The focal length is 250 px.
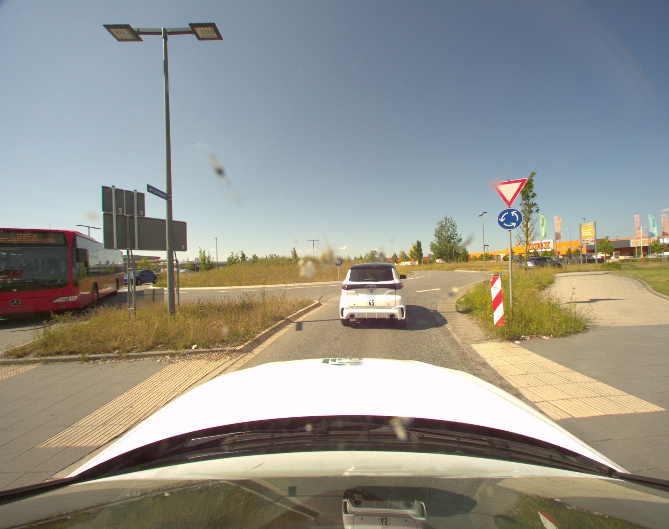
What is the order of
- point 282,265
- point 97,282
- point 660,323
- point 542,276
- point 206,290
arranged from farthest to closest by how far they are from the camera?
point 282,265 → point 206,290 → point 542,276 → point 97,282 → point 660,323

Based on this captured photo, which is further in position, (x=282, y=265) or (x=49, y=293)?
(x=282, y=265)

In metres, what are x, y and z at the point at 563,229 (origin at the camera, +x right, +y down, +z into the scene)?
(40.54, -5.96, 45.24)

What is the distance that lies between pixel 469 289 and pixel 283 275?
13346mm

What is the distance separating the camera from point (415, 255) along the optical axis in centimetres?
6943

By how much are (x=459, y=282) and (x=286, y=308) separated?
34.9 ft

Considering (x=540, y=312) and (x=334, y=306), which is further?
(x=334, y=306)

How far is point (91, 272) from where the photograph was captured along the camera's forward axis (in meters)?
9.84

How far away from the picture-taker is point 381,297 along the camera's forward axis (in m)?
5.49

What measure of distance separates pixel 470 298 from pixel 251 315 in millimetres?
6477

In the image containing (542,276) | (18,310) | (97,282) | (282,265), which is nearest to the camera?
(18,310)

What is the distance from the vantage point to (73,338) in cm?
474

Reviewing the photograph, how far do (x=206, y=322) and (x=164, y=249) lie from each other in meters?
3.06

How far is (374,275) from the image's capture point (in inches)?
220

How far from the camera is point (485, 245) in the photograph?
3079 centimetres

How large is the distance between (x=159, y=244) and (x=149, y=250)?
31 centimetres

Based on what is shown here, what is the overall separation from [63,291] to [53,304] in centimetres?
45

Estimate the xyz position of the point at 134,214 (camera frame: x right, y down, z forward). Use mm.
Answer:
(-5435, -1266, 6658)

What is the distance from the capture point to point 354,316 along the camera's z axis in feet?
18.2

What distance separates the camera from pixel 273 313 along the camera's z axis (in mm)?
6409

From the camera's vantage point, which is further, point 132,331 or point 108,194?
point 108,194

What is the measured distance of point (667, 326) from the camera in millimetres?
4666

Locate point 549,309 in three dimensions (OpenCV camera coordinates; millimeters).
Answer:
(4380, 949, 5222)
